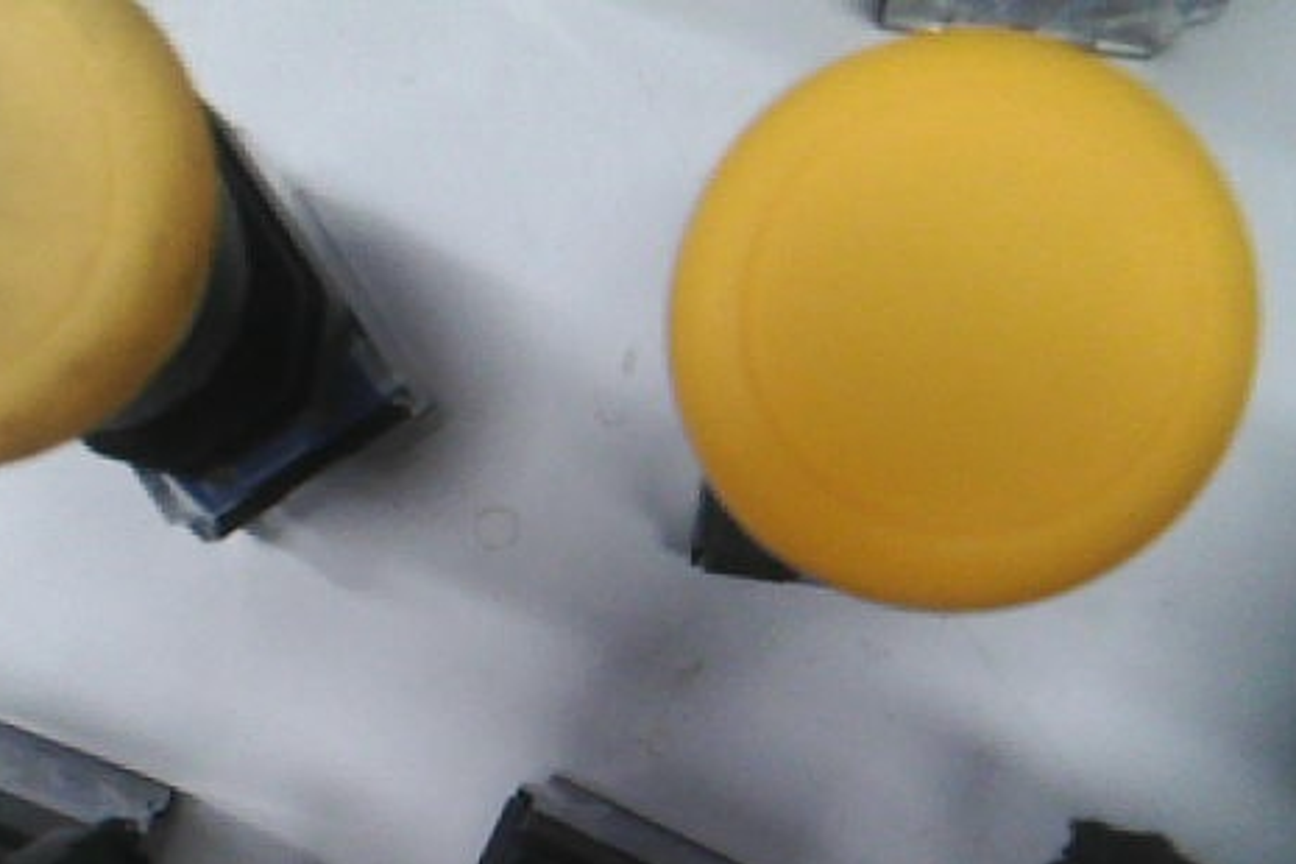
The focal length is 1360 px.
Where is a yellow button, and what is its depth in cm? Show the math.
Position in the image: (968, 277)
Endpoints: (673, 319), (1255, 319)
Apparent size = 1255 - 673 = 582 px
Physical size: about 3.7 cm
Depth = focal length * physical size / apparent size = 1360 * 3.7 / 582 = 8.6 cm
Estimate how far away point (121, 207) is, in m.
0.092
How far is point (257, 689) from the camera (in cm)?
16.9
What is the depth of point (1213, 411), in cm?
8.9
